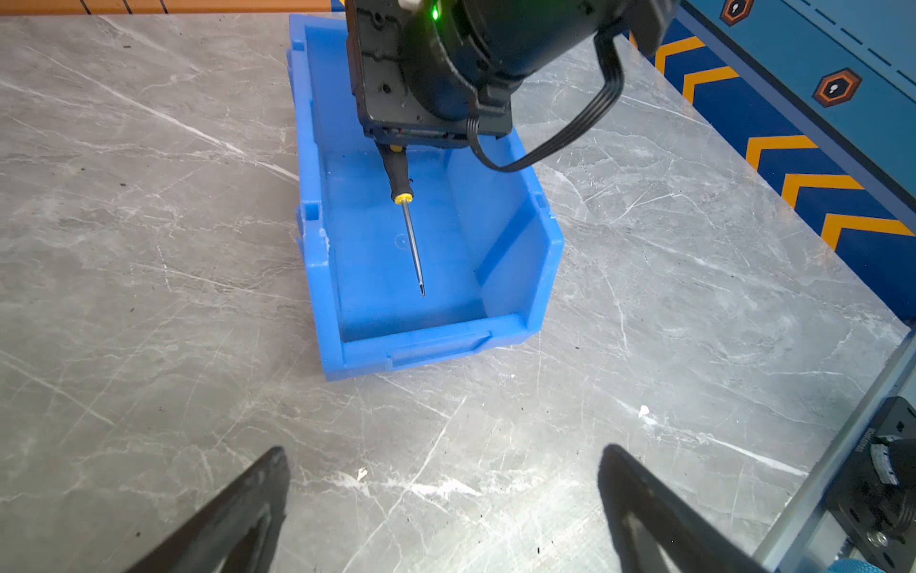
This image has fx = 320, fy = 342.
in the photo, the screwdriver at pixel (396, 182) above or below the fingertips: Above.
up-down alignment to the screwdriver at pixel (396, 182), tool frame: 2 in up.
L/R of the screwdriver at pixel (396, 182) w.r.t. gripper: Left.
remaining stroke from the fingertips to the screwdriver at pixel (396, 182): 7 in.
